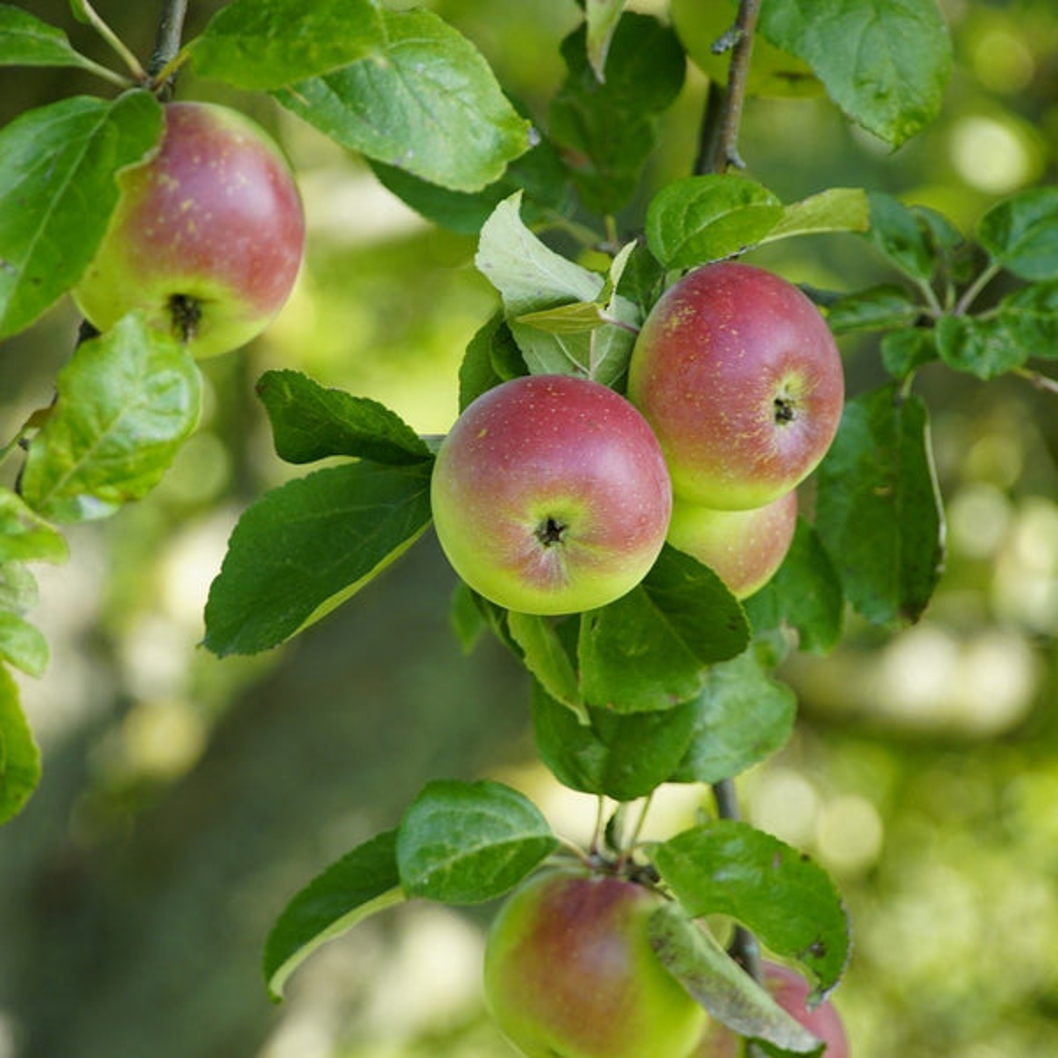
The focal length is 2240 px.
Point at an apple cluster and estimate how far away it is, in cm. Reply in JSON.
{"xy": [648, 452], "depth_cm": 62.7}
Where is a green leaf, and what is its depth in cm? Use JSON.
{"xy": [418, 106], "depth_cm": 64.0}
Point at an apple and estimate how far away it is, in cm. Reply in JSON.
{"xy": [200, 233], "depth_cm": 66.4}
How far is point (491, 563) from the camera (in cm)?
61.5
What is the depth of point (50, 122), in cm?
62.7
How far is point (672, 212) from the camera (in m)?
0.663
